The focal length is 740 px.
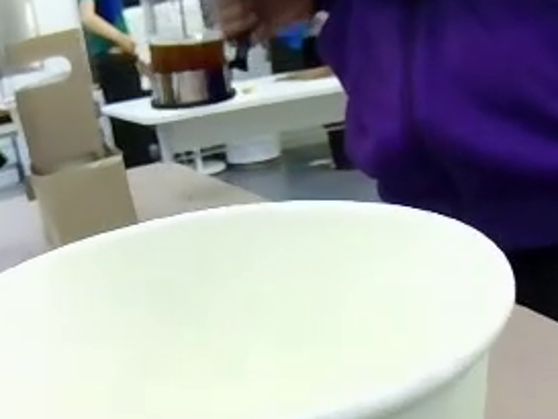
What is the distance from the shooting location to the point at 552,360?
39.8 cm

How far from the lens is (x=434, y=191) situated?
24.75 inches

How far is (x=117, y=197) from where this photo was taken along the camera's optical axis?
70.7 centimetres

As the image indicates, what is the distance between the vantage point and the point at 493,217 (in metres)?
0.593

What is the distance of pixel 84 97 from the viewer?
771 mm

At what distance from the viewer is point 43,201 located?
689 millimetres

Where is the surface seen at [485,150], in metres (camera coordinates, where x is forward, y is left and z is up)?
(0.553, -0.157, 0.048)

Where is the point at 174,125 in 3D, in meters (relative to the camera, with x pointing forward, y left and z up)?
(1.827, 0.254, 0.210)

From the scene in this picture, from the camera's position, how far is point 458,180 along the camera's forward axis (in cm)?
59.1

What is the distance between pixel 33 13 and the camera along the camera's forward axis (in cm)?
607.4

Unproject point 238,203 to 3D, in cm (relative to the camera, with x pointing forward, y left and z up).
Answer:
(83.7, 4.5, 0.7)

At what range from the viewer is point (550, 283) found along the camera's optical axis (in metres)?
0.593
